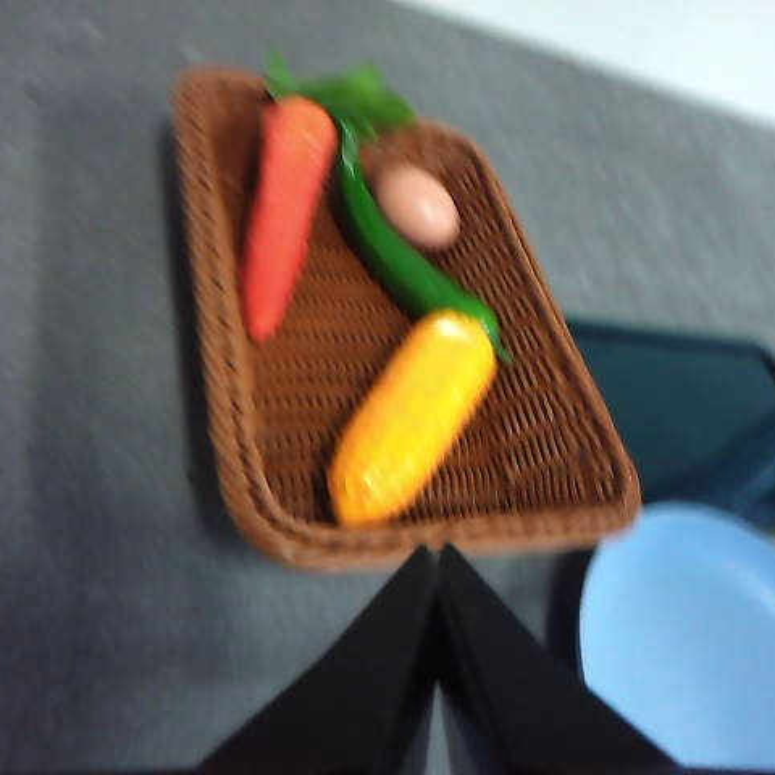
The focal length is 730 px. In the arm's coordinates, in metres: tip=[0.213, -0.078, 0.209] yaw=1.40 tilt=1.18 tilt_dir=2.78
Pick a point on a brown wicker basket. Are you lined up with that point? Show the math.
Brown wicker basket: pixel (541, 439)
Where the gripper would land if lowered straight down: below the picture
Error right in the picture ≈ 0.124 m
Error up in the picture ≈ 0.185 m
Picture right, in the arm's axes = (cos(yaw), sin(yaw)) = (cos(1.40), sin(1.40)) = (0.170, 0.985)
Picture up, in the arm's axes = (-sin(yaw), cos(yaw)) = (-0.985, 0.170)
Move = error right * picture right + error up * picture up = 0.124 * (0.170, 0.985) + 0.185 * (-0.985, 0.170) = (-0.161, 0.154) m
New position = tip + move = (0.213, -0.078) + (-0.161, 0.154) = (0.052, 0.076) m
Length of the move = sqrt((-0.161)^2 + 0.154^2) = 0.223 m
Lined up (within 0.02 m)? 0.223 >= 0.02, so no
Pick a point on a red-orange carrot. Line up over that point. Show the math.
Red-orange carrot: pixel (283, 209)
Where the gripper would land if lowered straight down: below the picture
Error right in the picture ≈ -0.033 m
Error up in the picture ≈ 0.270 m
Picture right, in the arm's axes = (cos(yaw), sin(yaw)) = (cos(1.40), sin(1.40)) = (0.170, 0.985)
Picture up, in the arm's axes = (-sin(yaw), cos(yaw)) = (-0.985, 0.170)
Move = error right * picture right + error up * picture up = -0.033 * (0.170, 0.985) + 0.270 * (-0.985, 0.170) = (-0.272, 0.013) m
New position = tip + move = (0.213, -0.078) + (-0.272, 0.013) = (-0.059, -0.065) m
Length of the move = sqrt((-0.272)^2 + 0.013^2) = 0.272 m
Lined up to begin with (within 0.02 m)? 0.272 >= 0.02, so no
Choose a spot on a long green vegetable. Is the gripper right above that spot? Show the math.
Long green vegetable: pixel (393, 267)
Where the gripper would land if lowered straight down: below the picture
Error right in the picture ≈ 0.035 m
Error up in the picture ≈ 0.281 m
Picture right, in the arm's axes = (cos(yaw), sin(yaw)) = (cos(1.40), sin(1.40)) = (0.170, 0.985)
Picture up, in the arm's axes = (-sin(yaw), cos(yaw)) = (-0.985, 0.170)
Move = error right * picture right + error up * picture up = 0.035 * (0.170, 0.985) + 0.281 * (-0.985, 0.170) = (-0.271, 0.082) m
New position = tip + move = (0.213, -0.078) + (-0.271, 0.082) = (-0.058, 0.004) m
Length of the move = sqrt((-0.271)^2 + 0.082^2) = 0.283 m
Lined up (within 0.02 m)? 0.283 >= 0.02, so no
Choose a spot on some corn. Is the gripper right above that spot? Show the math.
Corn: pixel (412, 415)
Where the gripper would land if lowered straight down: below the picture
Error right in the picture ≈ 0.044 m
Error up in the picture ≈ 0.159 m
Picture right, in the arm's axes = (cos(yaw), sin(yaw)) = (cos(1.40), sin(1.40)) = (0.170, 0.985)
Picture up, in the arm's axes = (-sin(yaw), cos(yaw)) = (-0.985, 0.170)
Move = error right * picture right + error up * picture up = 0.044 * (0.170, 0.985) + 0.159 * (-0.985, 0.170) = (-0.149, 0.070) m
New position = tip + move = (0.213, -0.078) + (-0.149, 0.070) = (0.064, -0.008) m
Length of the move = sqrt((-0.149)^2 + 0.070^2) = 0.165 m
Lined up (within 0.02 m)? 0.165 >= 0.02, so no
